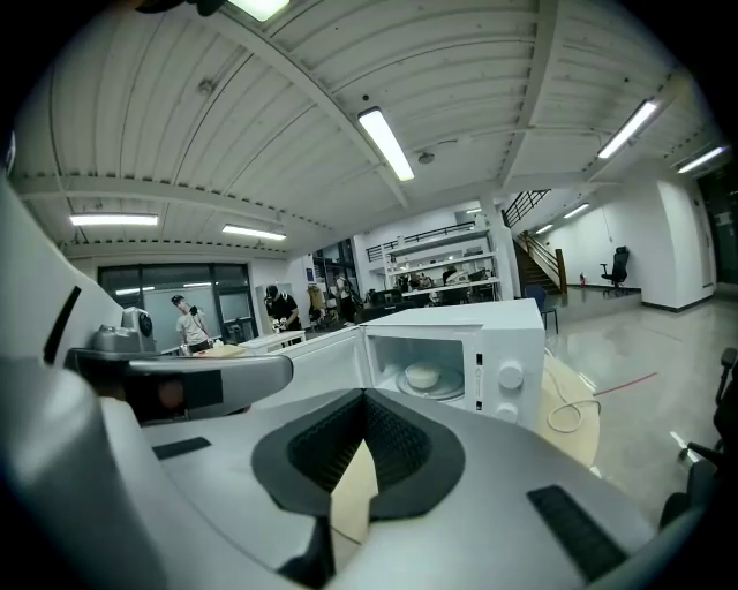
**Looking at this photo, what's the depth of the spot at (248, 289) (feet)?**
Around 14.2 ft

**Work out how far the spot at (403, 173) is from the spot at (231, 219). Measure in feet.**
Around 10.0 ft

**For this image, determine the depth of the spot at (206, 297). Measure in feet.**
Around 11.2 ft

**Could you work out the distance between the spot at (366, 266) and the spot at (249, 269) (feet)?**
Around 11.5 ft

